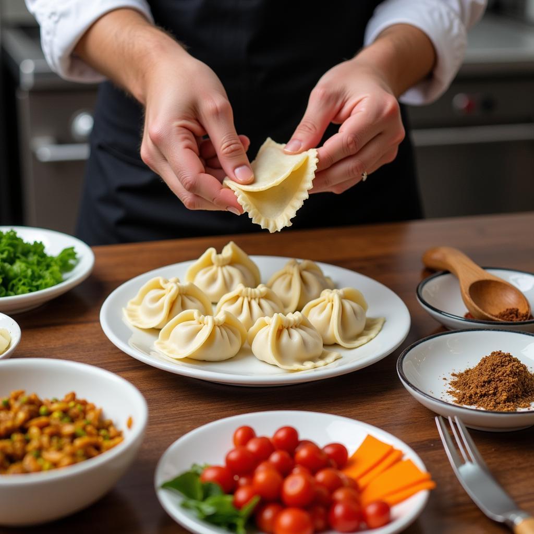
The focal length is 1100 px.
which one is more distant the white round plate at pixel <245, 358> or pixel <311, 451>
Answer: The white round plate at pixel <245, 358>.
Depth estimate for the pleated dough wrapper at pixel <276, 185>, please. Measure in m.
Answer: 0.933 metres.
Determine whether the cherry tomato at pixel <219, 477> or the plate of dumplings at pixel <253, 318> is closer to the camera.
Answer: The cherry tomato.
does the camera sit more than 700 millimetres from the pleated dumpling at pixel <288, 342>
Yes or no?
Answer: Yes.
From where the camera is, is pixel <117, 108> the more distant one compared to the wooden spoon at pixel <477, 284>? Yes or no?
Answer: Yes.
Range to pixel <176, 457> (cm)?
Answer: 72.7 centimetres.
